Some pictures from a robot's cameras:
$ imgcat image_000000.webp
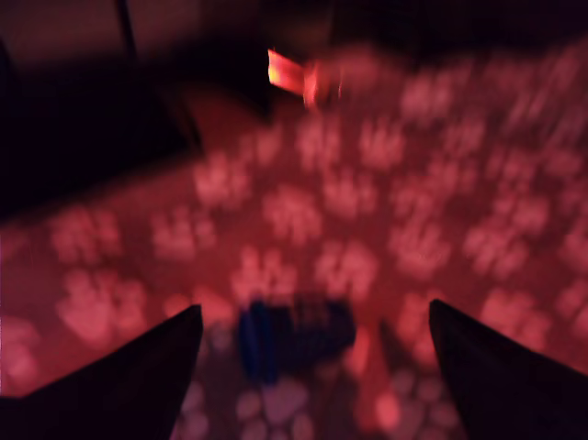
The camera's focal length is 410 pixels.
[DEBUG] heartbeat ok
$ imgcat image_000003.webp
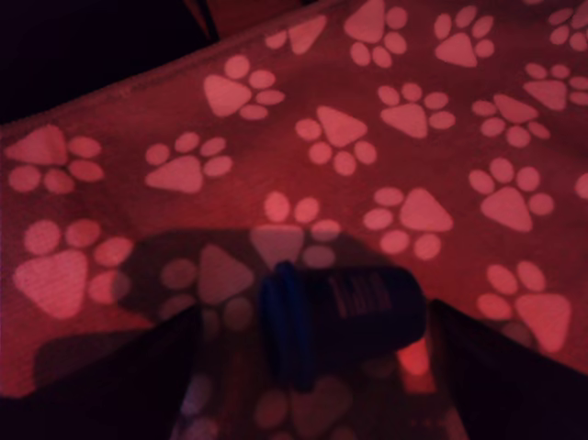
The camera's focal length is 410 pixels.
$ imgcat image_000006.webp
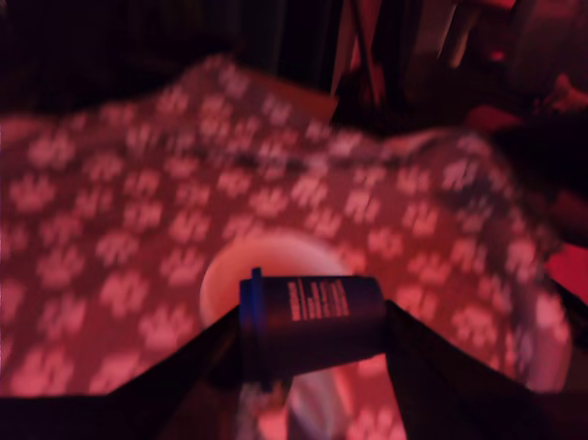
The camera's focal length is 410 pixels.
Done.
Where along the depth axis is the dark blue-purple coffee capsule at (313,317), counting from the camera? Maybe 4.4 in.
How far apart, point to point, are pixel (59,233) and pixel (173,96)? Somewhere around 7.7 in.
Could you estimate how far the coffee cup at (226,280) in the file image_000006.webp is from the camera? The coffee cup at (226,280) in the file image_000006.webp sits about 9.5 in away.
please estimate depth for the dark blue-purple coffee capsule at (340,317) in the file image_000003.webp 4.3 in.
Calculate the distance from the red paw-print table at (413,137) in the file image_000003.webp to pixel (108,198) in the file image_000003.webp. Straight line: 4.8 in.
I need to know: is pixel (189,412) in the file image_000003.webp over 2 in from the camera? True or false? True
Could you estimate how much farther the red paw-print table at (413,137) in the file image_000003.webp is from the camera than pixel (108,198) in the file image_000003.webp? Close to 1.4 in.
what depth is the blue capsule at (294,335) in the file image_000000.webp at 6.2 in.
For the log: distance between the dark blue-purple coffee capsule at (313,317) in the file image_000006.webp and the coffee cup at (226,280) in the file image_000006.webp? Just about 5.5 in.
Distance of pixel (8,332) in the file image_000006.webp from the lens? Maybe 10.7 in.
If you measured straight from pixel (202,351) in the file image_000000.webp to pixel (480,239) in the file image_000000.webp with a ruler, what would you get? It comes to 6.3 in.
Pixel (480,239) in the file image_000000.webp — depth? That's 9.1 in.
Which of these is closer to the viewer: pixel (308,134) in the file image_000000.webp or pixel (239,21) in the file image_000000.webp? Pixel (308,134) in the file image_000000.webp is the nearer one.
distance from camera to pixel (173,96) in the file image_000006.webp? Looks like 17.7 in.
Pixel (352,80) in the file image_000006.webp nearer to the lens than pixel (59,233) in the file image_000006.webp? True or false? False
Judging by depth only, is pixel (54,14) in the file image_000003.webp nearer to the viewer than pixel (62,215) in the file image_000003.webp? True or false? False
